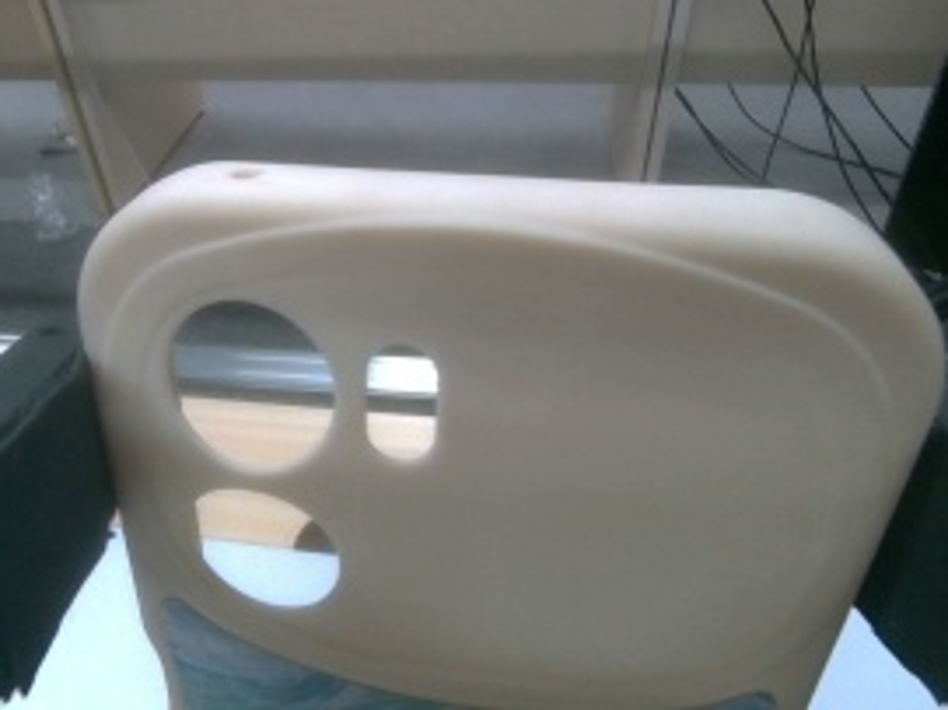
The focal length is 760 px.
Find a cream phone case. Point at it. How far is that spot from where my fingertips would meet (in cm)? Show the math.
Where the fingertips would meet: at (430, 335), depth ≈ 11.2 cm
Cream phone case: at (610, 449), depth ≈ 7.2 cm
Ahead = object depth - fingertip depth = 7.2 - 11.2 = -4.0 cm
Right of the fingertips ≈ 1.4 cm
Down from the fingertips ≈ 0.9 cm
Total distance = √(ahead² + right² + down²) = √((-4.0)² + 1.4² + 0.9²) = 4.3 cm
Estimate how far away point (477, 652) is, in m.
0.084
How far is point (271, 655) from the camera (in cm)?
9.0
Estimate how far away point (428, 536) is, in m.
0.079
